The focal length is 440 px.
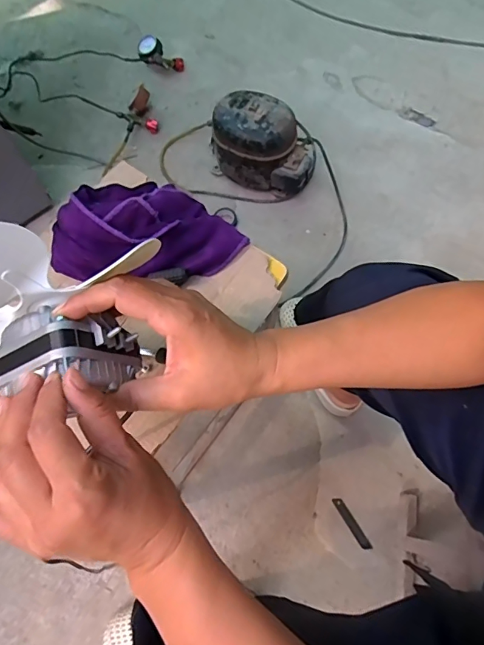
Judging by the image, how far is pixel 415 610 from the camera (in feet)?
1.357

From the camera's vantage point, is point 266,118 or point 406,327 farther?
point 266,118

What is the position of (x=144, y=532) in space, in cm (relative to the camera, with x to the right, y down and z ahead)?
(-5.7, 12.3, 25.7)

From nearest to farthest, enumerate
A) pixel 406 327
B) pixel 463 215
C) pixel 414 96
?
1. pixel 406 327
2. pixel 463 215
3. pixel 414 96

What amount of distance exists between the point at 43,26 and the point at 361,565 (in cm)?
157.5

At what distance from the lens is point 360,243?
3.194ft

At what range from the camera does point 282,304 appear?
0.935m

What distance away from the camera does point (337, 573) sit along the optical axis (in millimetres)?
751

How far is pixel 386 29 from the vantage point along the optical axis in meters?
1.183

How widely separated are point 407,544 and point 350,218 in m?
0.659

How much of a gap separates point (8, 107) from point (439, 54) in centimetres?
112.8

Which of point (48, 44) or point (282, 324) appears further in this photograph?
point (48, 44)

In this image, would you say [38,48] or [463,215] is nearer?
[463,215]

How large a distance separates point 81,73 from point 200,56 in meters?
0.324

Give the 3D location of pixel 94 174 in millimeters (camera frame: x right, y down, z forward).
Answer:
(-365, -366, 1085)

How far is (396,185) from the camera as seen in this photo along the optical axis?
1.023m

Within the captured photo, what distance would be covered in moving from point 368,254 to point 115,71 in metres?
0.806

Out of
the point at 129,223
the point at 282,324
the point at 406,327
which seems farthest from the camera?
the point at 282,324

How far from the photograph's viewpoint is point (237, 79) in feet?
3.844

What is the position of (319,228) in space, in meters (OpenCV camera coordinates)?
(0.178, -0.217, 1.008)

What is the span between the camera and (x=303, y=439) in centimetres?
83.0

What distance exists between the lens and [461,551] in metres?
0.715

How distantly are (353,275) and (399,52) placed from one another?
1.017m
